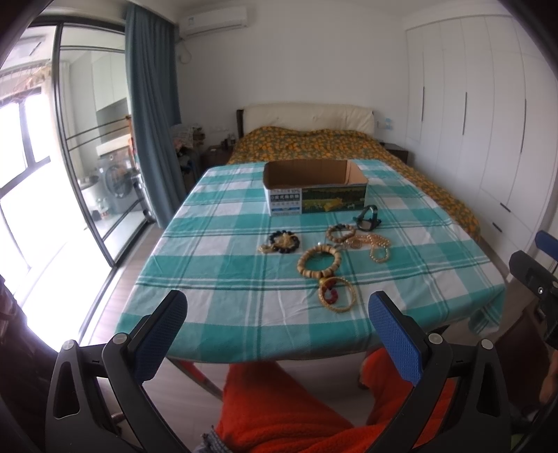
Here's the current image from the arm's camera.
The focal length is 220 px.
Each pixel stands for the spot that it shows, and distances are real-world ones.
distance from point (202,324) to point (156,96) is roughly two thousand sixty-six millimetres
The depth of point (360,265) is four hundred ten millimetres.
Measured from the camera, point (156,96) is one thousand four hundred seventy-three millimetres away.
